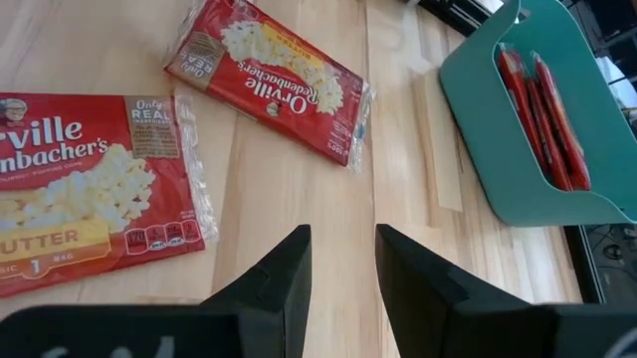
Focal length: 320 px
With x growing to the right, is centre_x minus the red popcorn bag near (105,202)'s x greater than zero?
Yes.

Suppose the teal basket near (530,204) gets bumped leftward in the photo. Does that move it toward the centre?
Yes.

